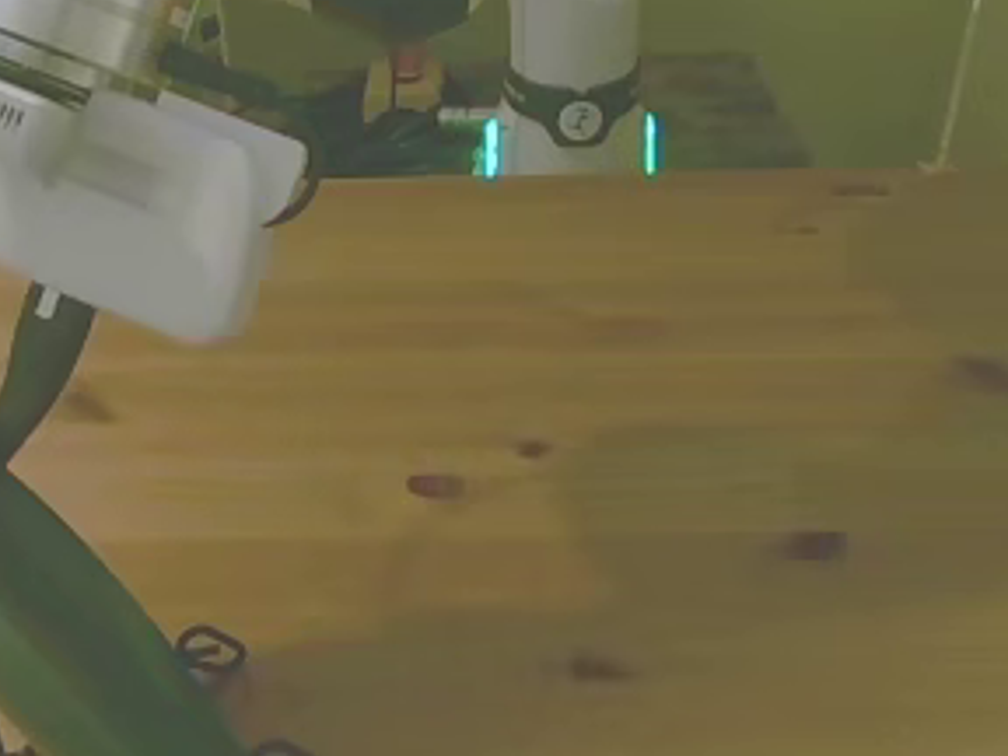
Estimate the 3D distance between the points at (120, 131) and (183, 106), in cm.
2.4
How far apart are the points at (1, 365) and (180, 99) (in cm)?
11.5
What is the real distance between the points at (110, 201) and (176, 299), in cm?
4.1
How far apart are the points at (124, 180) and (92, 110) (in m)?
0.03
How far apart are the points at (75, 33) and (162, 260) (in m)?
0.08
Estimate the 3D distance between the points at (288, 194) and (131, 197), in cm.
5.4
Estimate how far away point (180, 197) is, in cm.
47.2
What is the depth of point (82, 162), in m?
0.48
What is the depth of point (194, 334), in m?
0.47
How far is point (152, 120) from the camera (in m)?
0.47
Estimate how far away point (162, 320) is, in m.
0.47
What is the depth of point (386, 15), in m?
0.53
